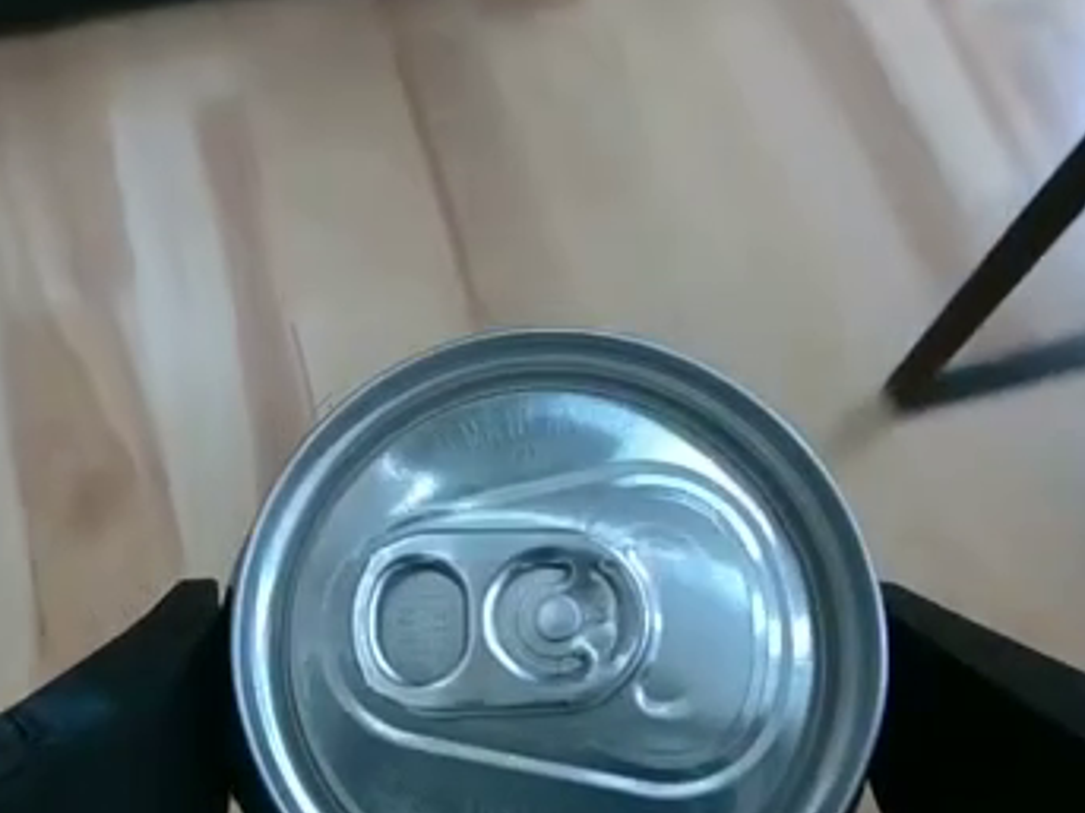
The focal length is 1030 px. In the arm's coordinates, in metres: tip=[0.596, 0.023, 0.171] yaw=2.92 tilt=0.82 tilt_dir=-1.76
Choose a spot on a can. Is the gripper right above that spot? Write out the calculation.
Can: at (558, 618)
Where the gripper would land: (576, 637)
Gap right in the picture ≈ -0.003 m
Gap up in the picture ≈ -0.005 m
Picture right, in the arm's axes = (cos(yaw), sin(yaw)) = (cos(2.92), sin(2.92)) = (-0.976, 0.220)
Picture up, in the arm's axes = (-sin(yaw), cos(yaw)) = (-0.220, -0.976)
Move = gap right × picture right + gap up × picture up = -0.003 × (-0.976, 0.220) + (-0.005) × (-0.220, -0.976) = (0.004, 0.004) m
New position = tip + move = (0.596, 0.023) + (0.004, 0.004) = (0.600, 0.027) m
Length of the move = √(0.004² + 0.004²) = 0.006 m
Lined up (within 0.02 m)? 0.006 < 0.02, so yes
